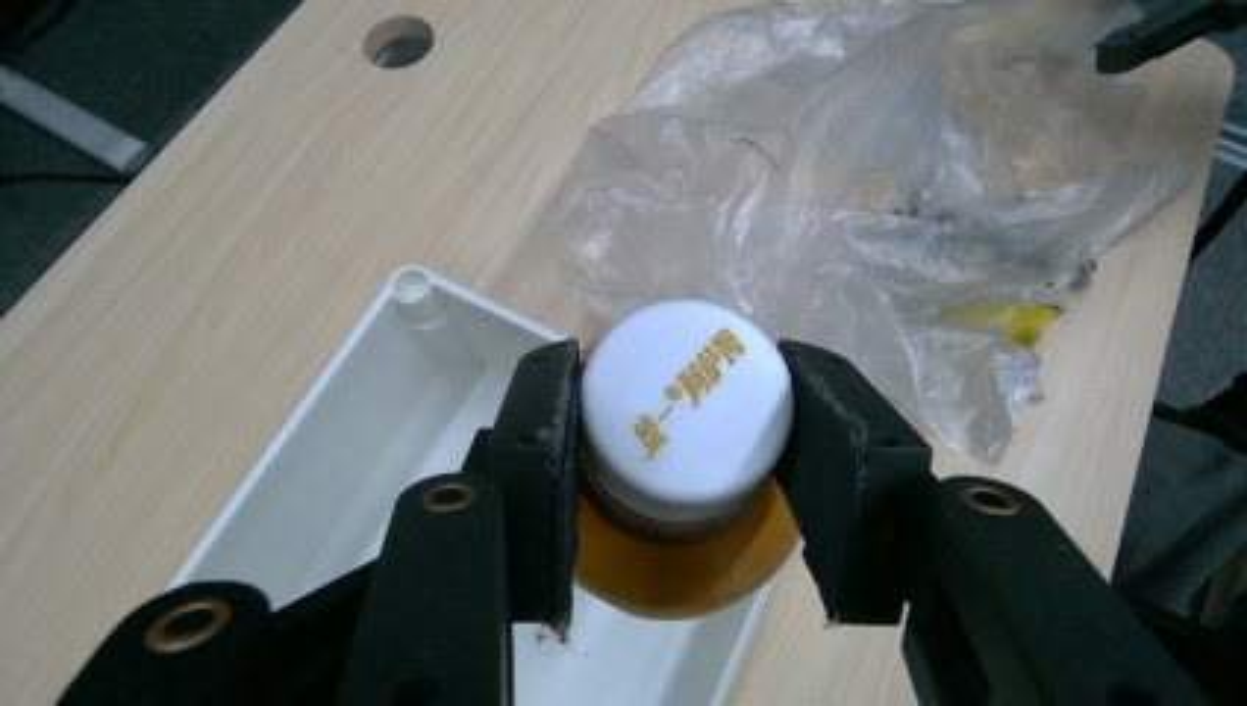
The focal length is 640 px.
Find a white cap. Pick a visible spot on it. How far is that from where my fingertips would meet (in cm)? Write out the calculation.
Where the fingertips would meet: at (678, 395), depth: about 11.4 cm
White cap: at (686, 389), depth: about 9.2 cm
Forward = object depth - fingertip depth = 9.2 - 11.4 = -2.2 cm
Right of the fingertips: about -0.1 cm
Down from the fingertips: about -0.2 cm
Total distance = sqrt(forward^2 + right^2 + down^2) = sqrt((-2.2)^2 + (-0.1)^2 + (-0.2)^2) = 2.2 cm
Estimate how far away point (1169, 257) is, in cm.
37.2
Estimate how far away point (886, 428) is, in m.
0.077
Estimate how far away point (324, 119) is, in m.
0.422
